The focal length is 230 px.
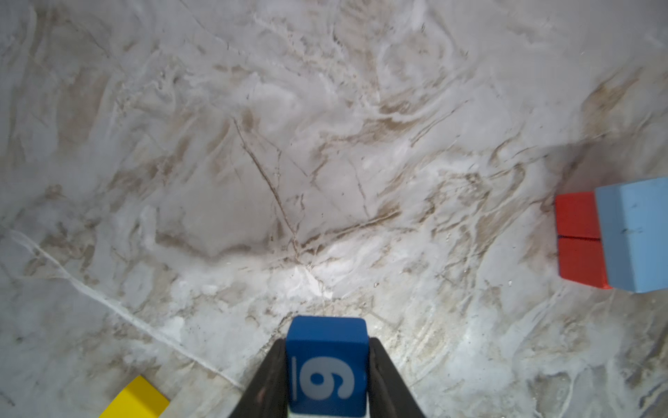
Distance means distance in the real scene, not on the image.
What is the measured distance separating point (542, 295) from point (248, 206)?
235 millimetres

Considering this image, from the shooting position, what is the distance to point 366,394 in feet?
0.277

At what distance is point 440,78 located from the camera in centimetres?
17.7

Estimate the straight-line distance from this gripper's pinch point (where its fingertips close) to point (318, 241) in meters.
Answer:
0.091

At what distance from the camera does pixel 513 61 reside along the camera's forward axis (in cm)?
17.8

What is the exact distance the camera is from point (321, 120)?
0.176m

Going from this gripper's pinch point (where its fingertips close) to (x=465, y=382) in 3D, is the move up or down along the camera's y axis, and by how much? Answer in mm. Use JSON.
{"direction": "down", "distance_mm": 66}

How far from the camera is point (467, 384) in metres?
0.182

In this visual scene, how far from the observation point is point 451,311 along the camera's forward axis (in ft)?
0.593

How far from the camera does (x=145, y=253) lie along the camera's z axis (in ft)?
0.574

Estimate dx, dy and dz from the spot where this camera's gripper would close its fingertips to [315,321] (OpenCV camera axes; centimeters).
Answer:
(-0.5, -1.3, 0.1)

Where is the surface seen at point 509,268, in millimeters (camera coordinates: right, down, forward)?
(138, 35, 181)

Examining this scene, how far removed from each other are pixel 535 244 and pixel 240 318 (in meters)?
0.232

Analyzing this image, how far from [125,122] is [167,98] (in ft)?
0.115

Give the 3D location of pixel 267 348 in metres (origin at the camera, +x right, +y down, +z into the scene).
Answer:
(-0.048, 0.091, 0.178)

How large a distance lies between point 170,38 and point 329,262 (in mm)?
193

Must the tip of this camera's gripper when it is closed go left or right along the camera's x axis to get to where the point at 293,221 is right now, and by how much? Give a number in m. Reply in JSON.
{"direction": "left", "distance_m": 0.027}

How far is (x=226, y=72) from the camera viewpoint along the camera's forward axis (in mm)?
174

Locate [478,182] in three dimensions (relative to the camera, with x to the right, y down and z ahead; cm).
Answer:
(11.4, -2.7, 17.9)

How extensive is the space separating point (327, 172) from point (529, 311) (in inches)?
7.28

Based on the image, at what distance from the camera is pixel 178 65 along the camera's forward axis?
17.3 centimetres

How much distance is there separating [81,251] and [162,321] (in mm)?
76
